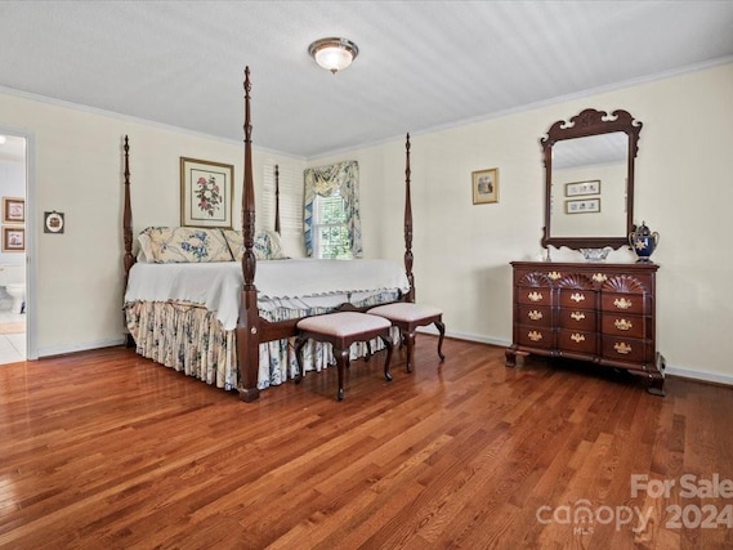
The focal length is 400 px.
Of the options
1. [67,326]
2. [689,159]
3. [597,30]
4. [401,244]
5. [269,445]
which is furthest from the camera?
[401,244]

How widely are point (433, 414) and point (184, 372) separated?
2063 millimetres

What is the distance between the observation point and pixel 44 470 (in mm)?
1728

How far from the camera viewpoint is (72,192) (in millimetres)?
3739

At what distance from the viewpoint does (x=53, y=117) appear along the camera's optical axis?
11.8ft

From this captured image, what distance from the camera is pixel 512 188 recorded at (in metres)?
4.04

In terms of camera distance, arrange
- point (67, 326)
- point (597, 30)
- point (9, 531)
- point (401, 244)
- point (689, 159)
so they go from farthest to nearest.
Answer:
point (401, 244) → point (67, 326) → point (689, 159) → point (597, 30) → point (9, 531)

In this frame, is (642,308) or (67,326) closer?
(642,308)

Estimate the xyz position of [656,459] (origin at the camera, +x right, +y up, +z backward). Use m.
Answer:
(1.36, -0.86, -1.93)

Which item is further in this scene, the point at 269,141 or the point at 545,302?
the point at 269,141

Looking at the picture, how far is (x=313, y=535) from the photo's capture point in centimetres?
137

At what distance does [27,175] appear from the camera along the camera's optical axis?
345 centimetres

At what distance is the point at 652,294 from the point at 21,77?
16.7 ft

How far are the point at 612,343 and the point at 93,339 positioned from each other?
15.3ft

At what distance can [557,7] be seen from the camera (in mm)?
2357

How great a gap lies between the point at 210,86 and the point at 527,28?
2.47 meters

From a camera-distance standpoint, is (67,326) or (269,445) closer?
(269,445)

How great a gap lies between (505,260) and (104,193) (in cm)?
412

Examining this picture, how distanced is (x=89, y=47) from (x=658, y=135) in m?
4.29

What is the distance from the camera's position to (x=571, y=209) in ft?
12.0

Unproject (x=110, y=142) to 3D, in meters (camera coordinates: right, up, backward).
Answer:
(-2.60, 1.34, -3.95)

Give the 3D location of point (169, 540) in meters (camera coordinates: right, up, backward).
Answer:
(-0.67, -0.90, -1.33)

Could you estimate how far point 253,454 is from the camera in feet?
6.31
